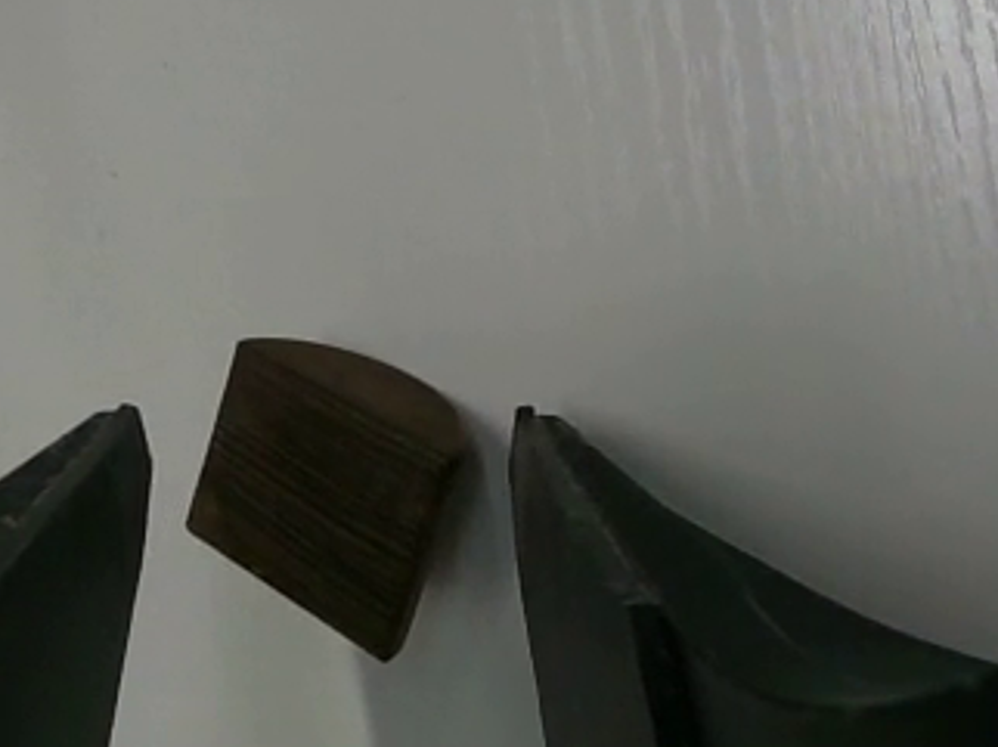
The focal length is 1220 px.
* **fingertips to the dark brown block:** 0.3 centimetres
